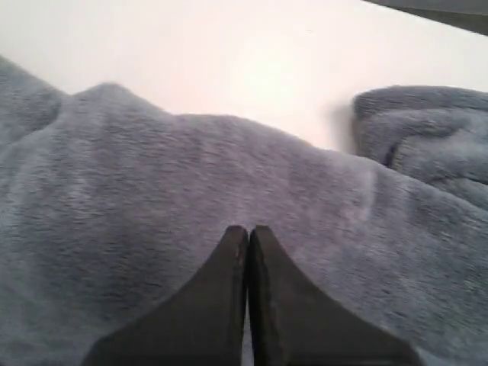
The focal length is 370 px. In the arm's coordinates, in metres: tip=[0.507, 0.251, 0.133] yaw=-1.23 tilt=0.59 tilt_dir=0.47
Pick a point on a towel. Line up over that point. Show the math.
Towel: pixel (123, 191)
Going straight down, the gripper lands at: (257, 262)
Error right in the picture ≈ -0.063 m
Error up in the picture ≈ 0.035 m
Picture right, in the arm's axes = (cos(yaw), sin(yaw)) = (cos(-1.23), sin(-1.23)) = (0.334, -0.942)
Picture up, in the arm's axes = (-sin(yaw), cos(yaw)) = (0.942, 0.334)
Move = error right × picture right + error up × picture up = -0.063 × (0.334, -0.942) + 0.035 × (0.942, 0.334) = (0.012, 0.071) m
New position = tip + move = (0.507, 0.251) + (0.012, 0.071) = (0.519, 0.322) m
Length of the move = √(0.012² + 0.071²) = 0.072 m
Lined up before moving (within 0.02 m)? 0.072 ≥ 0.02, so no
